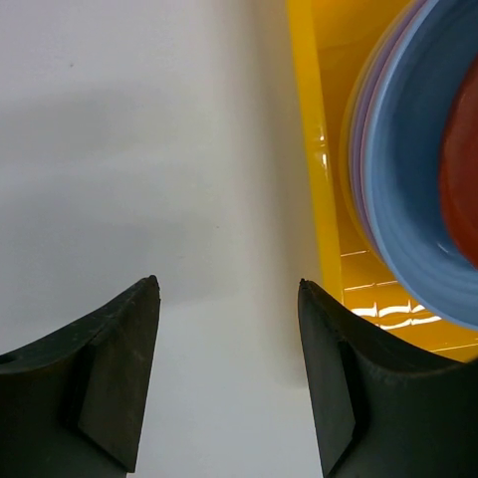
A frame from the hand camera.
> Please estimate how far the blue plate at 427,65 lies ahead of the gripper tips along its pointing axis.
8.8 cm
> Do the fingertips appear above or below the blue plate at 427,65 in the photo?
below
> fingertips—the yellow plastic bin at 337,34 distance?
18.6 cm
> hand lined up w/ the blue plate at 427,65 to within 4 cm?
no
